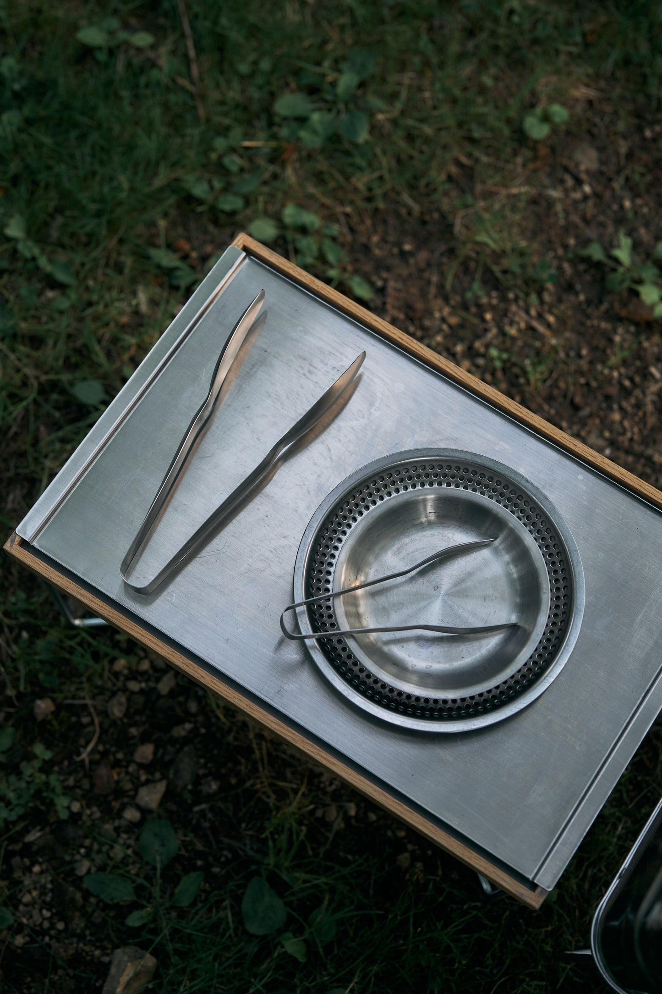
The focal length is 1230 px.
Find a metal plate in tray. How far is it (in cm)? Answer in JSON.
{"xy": [440, 592], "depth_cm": 82.3}
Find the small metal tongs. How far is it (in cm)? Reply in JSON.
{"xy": [194, 436], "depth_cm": 83.3}
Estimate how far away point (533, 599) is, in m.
0.810
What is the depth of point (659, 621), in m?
0.816
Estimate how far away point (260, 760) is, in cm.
102.3
